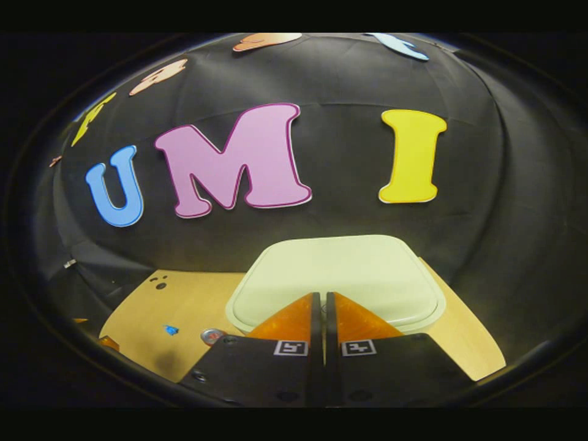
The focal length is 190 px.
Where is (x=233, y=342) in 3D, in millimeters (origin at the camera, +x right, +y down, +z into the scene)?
(-32, 63, 64)

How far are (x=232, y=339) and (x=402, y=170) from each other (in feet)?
1.487

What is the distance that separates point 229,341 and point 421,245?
23.66 inches

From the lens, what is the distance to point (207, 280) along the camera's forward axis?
63.2cm

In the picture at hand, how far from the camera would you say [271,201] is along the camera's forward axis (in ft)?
1.434

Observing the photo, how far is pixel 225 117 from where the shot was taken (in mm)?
320

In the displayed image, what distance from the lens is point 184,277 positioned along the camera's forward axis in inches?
25.55

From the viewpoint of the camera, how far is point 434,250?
48.4cm

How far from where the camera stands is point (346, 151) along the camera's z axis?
357 mm

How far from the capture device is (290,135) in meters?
0.345

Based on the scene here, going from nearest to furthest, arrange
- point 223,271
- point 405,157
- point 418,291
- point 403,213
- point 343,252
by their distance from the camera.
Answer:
1. point 418,291
2. point 343,252
3. point 405,157
4. point 403,213
5. point 223,271

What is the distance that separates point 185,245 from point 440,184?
799mm

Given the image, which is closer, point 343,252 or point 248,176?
point 343,252

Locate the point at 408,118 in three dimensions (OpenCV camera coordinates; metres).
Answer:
(0.236, -0.270, 0.284)

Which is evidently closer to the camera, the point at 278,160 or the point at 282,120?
the point at 282,120

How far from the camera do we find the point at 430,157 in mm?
327

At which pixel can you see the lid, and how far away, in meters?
(337, 278), 0.183 meters

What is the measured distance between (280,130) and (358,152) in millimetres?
173
